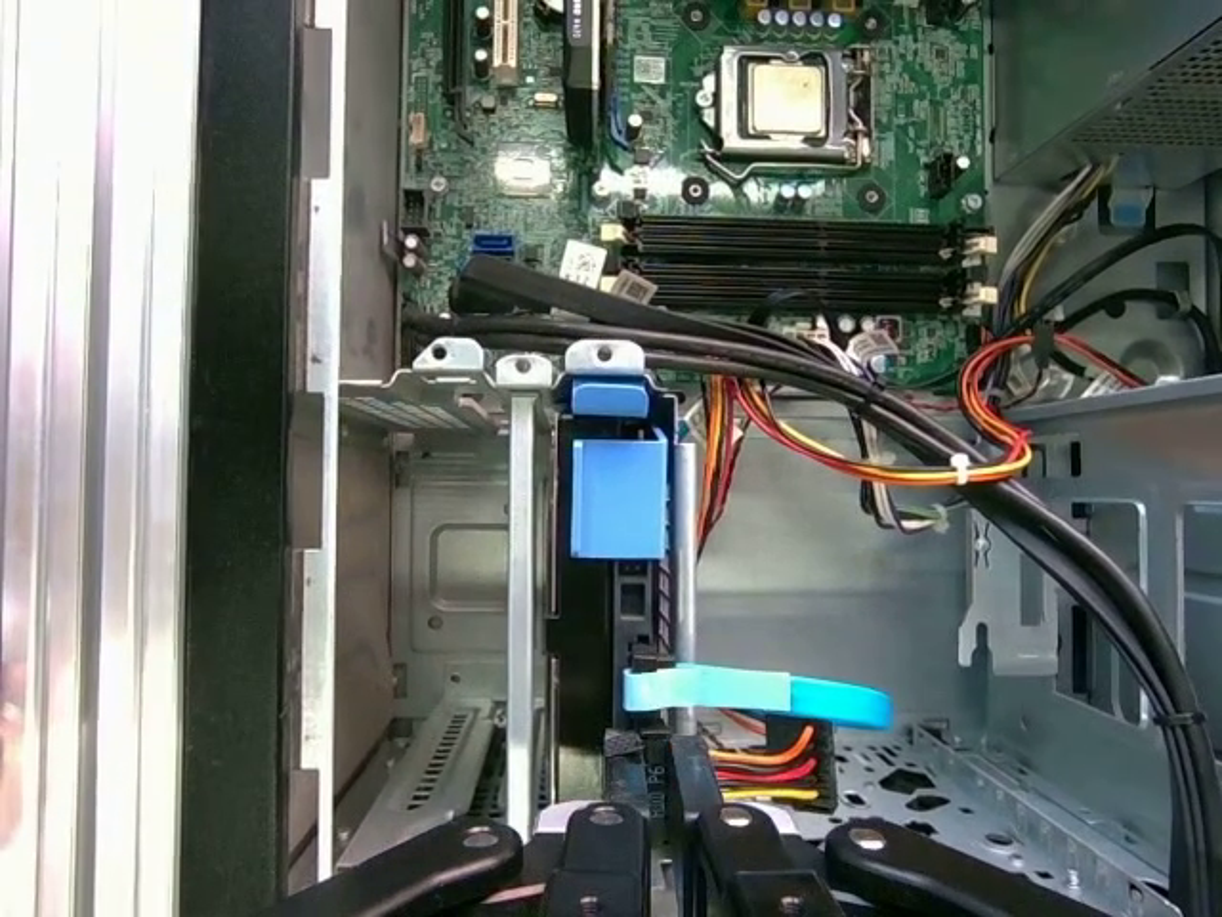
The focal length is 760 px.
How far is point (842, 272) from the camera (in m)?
0.306
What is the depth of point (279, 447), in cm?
14.6
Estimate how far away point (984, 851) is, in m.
0.221
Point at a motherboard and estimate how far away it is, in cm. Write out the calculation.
Location: (745, 157)
Edges: (403, 193), (984, 193)
Apparent size = 984 - 403 = 581 px
Physical size ≈ 24.2 cm
Depth = focal length · physical size / apparent size = 760 · 24.2 / 581 = 31.7 cm
